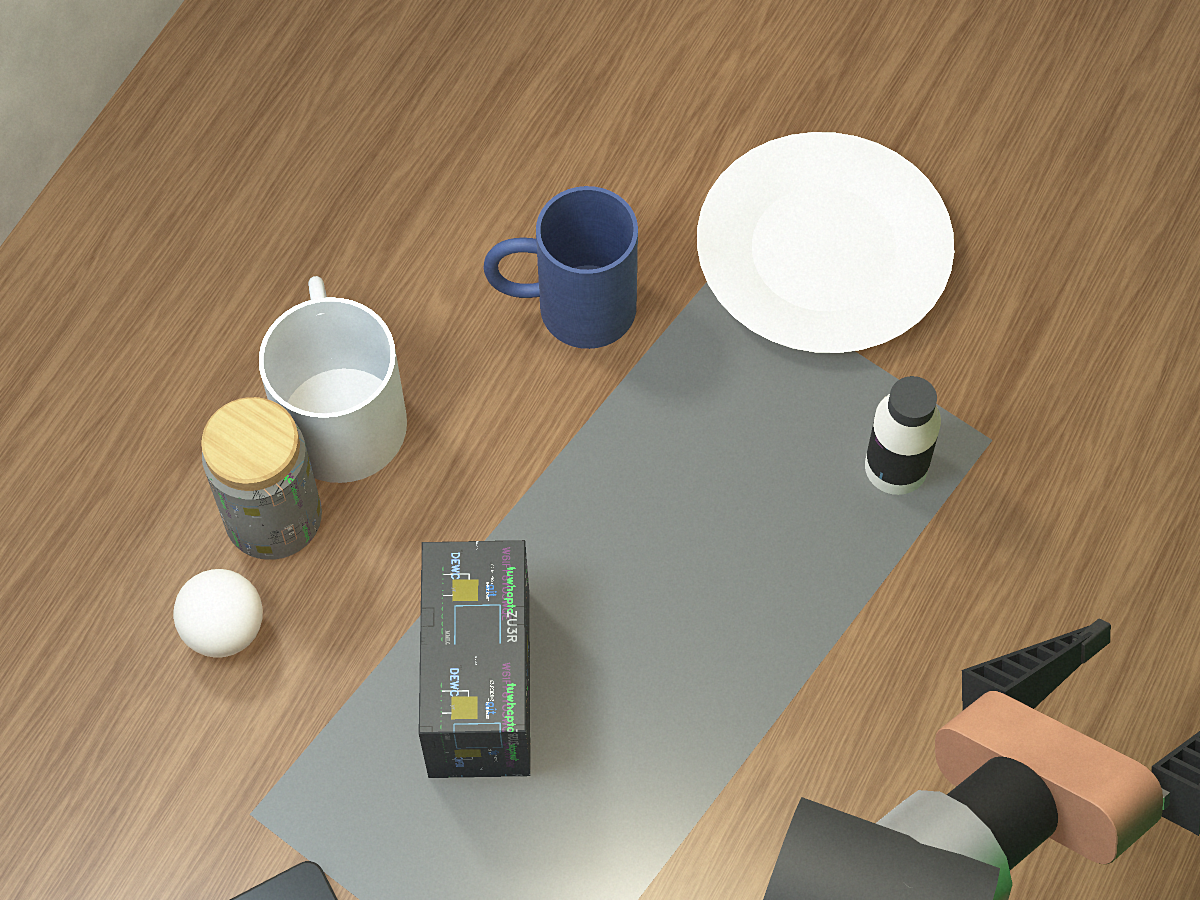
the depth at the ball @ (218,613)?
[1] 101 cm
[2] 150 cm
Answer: 2
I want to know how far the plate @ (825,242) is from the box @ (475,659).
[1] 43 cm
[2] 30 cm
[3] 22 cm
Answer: 1
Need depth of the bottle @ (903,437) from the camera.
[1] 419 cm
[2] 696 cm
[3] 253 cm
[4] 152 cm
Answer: 4
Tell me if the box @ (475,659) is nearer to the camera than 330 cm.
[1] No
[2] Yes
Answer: 2
